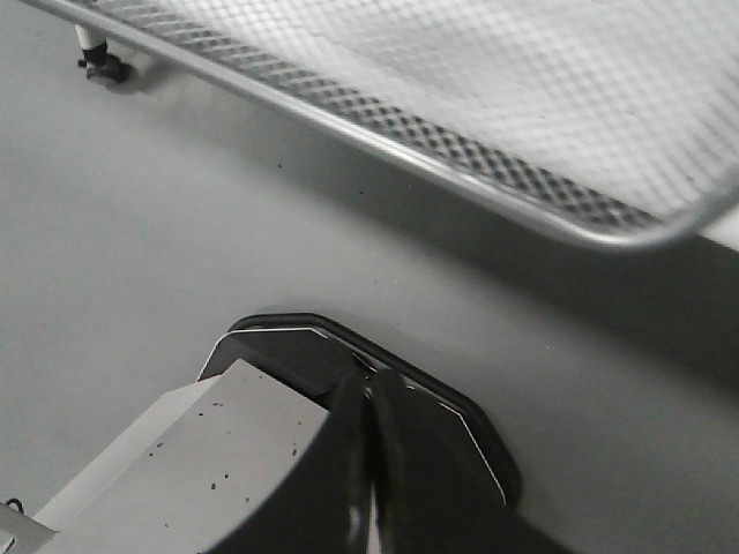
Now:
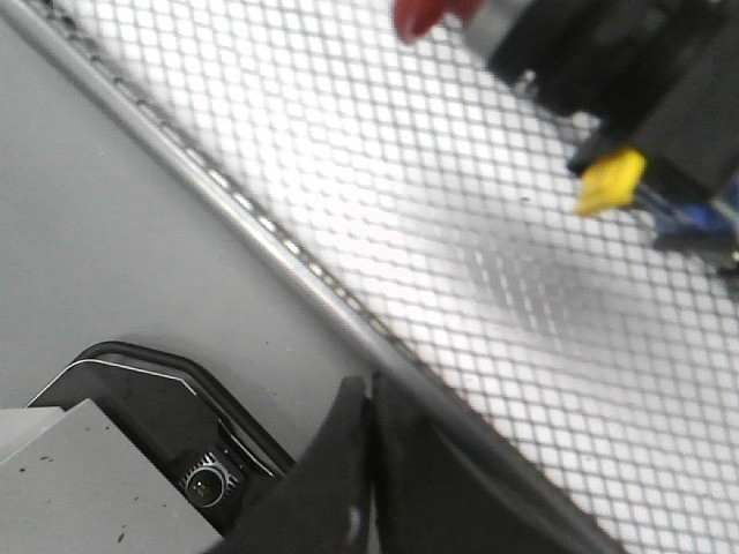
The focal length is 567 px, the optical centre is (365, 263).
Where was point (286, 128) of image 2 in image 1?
out of view
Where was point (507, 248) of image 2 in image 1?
out of view
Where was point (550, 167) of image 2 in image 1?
out of view
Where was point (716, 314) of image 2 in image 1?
out of view
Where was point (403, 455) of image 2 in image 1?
on the gripper
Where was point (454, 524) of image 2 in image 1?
on the gripper
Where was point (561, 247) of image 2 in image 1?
out of view
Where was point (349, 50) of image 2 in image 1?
out of view
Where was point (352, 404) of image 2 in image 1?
on the gripper
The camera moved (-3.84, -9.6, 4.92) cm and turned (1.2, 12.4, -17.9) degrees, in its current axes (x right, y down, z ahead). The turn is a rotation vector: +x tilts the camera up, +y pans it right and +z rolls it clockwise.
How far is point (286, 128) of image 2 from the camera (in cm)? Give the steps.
Match in image 1: out of view, so can't triangulate
Depth by eye ≈ 20.5 cm
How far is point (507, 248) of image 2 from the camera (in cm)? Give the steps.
Match in image 1: out of view, so can't triangulate
Depth by eye ≈ 20.2 cm
